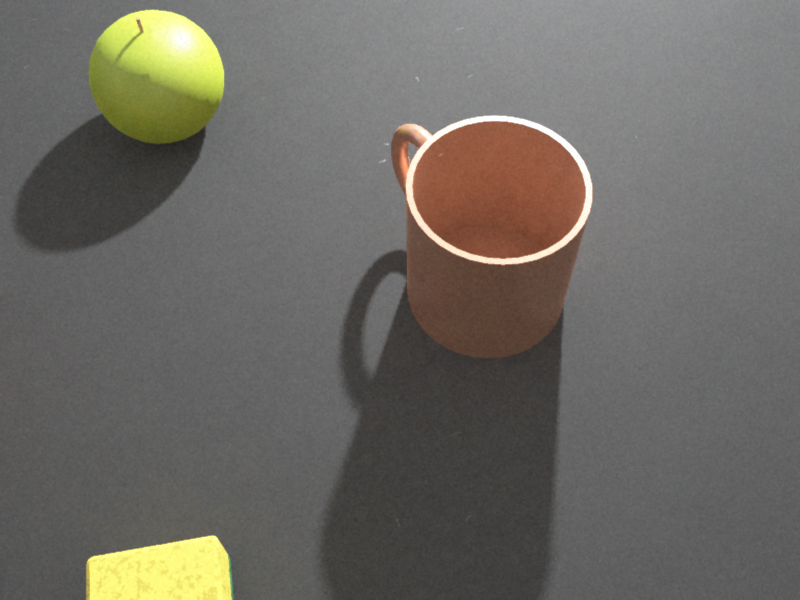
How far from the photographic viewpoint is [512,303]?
45.4cm

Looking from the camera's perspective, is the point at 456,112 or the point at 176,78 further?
the point at 456,112

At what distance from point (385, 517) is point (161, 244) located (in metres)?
0.215

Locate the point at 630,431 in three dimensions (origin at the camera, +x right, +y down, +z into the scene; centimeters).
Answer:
(12.2, 6.9, 48.1)

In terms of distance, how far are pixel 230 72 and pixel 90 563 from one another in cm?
34.2

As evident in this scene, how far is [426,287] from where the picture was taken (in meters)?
0.472

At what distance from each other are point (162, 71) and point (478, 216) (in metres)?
0.202

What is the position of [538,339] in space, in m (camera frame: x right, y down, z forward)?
(0.077, 0.022, 0.505)

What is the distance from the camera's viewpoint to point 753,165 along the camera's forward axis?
57.1 cm

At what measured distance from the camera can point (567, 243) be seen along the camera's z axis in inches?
16.86

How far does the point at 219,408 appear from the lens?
49.1 cm

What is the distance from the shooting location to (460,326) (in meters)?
0.480

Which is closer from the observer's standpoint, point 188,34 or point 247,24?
point 188,34

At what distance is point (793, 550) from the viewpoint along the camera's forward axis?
0.448 m

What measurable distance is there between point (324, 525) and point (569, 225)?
0.662 feet

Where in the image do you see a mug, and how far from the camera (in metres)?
(490, 214), 0.536 metres

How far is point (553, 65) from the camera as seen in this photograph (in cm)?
61.7

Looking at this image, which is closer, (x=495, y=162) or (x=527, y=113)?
(x=495, y=162)
